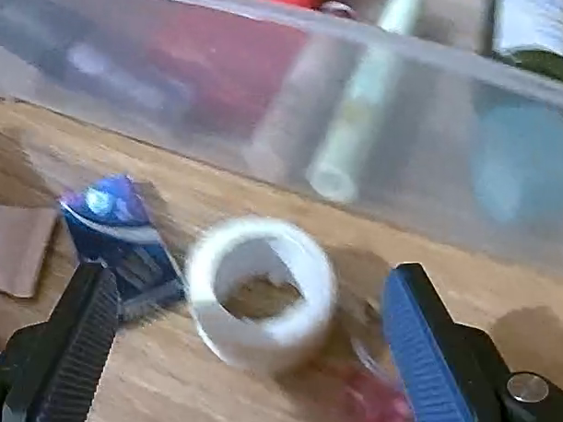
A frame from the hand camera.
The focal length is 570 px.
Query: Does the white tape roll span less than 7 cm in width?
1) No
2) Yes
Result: 2
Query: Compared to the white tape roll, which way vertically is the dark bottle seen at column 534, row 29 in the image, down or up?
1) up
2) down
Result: 1
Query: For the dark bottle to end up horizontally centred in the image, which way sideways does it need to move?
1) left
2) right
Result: 1
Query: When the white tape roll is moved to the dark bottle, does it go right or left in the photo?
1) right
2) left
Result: 1
